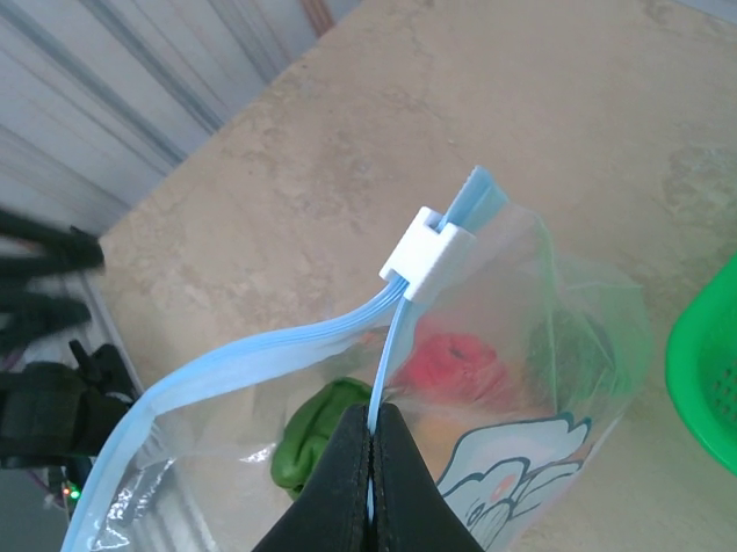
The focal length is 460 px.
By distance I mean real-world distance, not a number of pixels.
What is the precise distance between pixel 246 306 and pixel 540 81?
403 mm

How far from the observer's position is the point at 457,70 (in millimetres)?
531

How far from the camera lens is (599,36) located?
48.7 centimetres

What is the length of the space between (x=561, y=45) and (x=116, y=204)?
0.630 m

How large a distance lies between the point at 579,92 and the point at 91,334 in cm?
63.2

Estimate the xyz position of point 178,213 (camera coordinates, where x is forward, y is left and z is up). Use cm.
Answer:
(59.5, 24.9, 8.1)

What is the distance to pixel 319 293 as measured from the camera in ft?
1.583

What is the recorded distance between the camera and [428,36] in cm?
56.5

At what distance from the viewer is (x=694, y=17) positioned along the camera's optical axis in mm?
459

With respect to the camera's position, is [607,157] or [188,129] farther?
[188,129]

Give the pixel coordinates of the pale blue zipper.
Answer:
(389, 347)

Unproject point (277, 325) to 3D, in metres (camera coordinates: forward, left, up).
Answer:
(0.486, 0.096, -0.052)

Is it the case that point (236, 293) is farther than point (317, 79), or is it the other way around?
point (317, 79)

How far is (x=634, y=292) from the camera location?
0.381 meters

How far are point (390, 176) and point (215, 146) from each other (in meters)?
0.266

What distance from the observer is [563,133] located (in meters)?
0.459

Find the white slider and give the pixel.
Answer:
(427, 254)

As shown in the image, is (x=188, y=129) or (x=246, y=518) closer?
(x=246, y=518)

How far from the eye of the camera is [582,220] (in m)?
0.422
